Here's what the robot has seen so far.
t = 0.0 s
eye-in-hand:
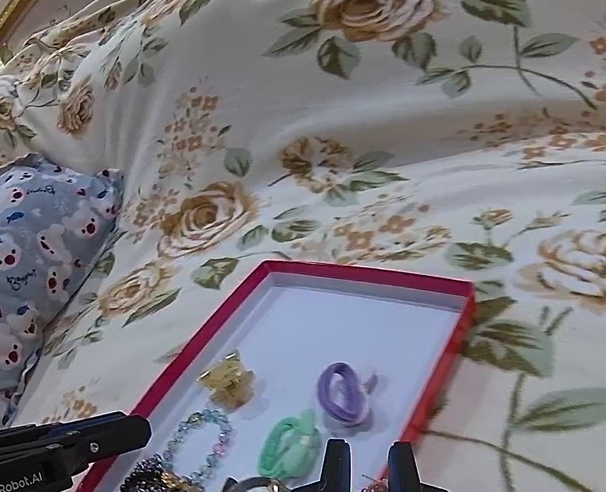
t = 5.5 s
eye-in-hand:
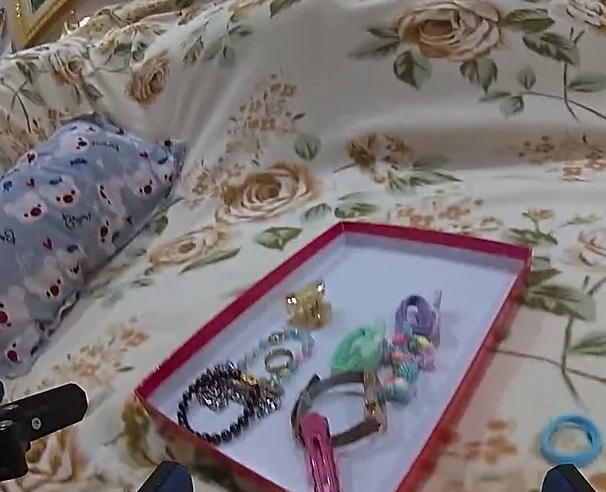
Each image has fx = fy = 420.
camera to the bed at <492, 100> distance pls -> Estimated at 55.9 cm.
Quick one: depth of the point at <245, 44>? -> It's roughly 70.6 cm from the lens.
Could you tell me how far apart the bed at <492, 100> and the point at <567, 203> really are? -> Roughly 20.3 cm.
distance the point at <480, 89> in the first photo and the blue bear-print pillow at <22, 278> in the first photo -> 72.3 cm
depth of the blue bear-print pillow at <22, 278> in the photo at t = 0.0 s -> That's 58.2 cm.
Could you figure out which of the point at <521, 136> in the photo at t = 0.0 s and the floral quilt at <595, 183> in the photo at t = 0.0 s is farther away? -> Farther: the point at <521, 136> in the photo at t = 0.0 s
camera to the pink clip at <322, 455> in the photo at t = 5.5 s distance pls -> Approximately 20.9 cm.
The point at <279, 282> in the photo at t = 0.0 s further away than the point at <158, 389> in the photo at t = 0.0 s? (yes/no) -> Yes
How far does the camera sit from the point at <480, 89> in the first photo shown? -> It's 47.5 cm away.
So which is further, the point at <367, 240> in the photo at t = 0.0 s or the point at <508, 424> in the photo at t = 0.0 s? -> The point at <367, 240> in the photo at t = 0.0 s, by depth.
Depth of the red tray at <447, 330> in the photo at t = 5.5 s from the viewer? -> Roughly 30.3 cm.
